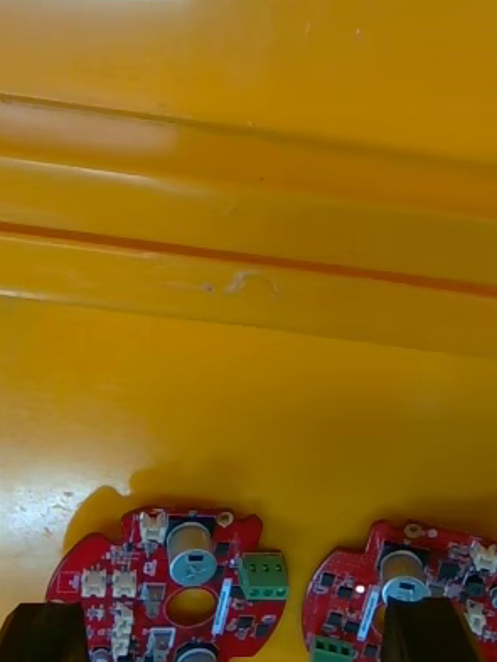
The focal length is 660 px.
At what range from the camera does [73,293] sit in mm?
147

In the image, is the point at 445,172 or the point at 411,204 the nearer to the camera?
the point at 411,204

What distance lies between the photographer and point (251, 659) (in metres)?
0.279

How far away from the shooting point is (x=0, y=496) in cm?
24.3

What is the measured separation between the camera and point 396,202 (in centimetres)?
14.4

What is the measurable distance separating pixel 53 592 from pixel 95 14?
0.647ft

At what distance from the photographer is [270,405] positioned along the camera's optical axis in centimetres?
23.2

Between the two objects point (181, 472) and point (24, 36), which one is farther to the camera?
point (181, 472)

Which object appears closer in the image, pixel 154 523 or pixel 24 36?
pixel 24 36

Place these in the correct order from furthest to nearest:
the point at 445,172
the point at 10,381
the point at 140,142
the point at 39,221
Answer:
the point at 10,381 → the point at 445,172 → the point at 140,142 → the point at 39,221

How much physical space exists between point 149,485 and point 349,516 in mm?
76

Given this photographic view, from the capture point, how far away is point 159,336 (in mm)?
221

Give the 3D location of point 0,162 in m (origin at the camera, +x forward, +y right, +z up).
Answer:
(0.135, -0.051, 0.035)

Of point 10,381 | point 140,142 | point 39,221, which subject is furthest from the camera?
point 10,381

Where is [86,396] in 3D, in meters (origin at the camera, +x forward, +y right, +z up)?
(0.228, -0.056, -0.023)

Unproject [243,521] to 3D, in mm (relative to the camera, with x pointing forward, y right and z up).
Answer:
(246, -2, -70)

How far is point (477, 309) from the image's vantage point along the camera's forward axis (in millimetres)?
151

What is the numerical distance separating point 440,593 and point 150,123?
0.650ft

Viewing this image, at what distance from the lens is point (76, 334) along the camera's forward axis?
219 millimetres

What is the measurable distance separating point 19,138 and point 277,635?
8.63 inches

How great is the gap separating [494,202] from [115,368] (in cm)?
13.0

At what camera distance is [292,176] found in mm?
161

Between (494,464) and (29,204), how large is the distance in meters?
0.188
